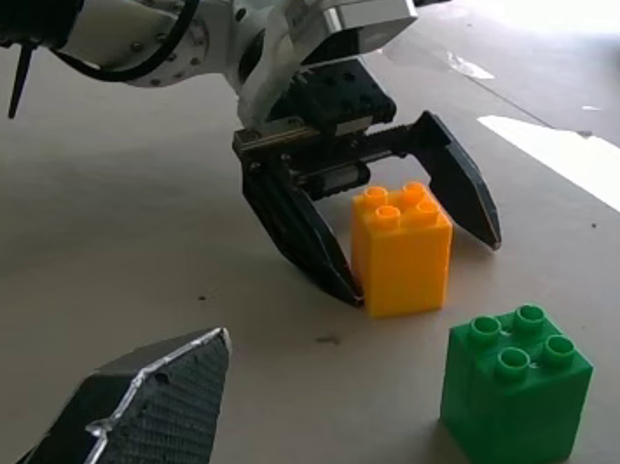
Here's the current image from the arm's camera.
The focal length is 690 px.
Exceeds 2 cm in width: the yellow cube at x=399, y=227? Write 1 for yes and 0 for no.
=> 1
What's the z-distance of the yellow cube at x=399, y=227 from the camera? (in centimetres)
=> Somewhere near 24.7 cm.
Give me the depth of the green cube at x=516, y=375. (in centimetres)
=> About 18.8 cm.
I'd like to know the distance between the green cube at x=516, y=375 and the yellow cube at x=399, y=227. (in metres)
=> That's roughly 0.081 m.
